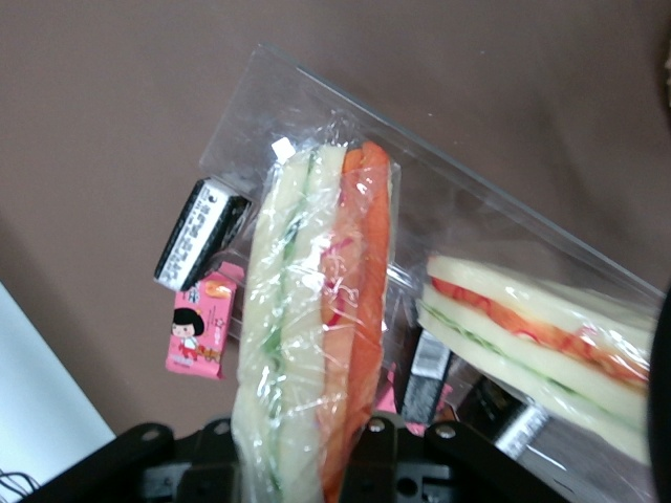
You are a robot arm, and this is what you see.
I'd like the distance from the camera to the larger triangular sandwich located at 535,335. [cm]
18.9 cm
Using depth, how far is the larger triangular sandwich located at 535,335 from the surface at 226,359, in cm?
33.7 cm
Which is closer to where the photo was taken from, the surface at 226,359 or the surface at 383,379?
the surface at 383,379
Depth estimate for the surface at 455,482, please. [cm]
9.5 cm
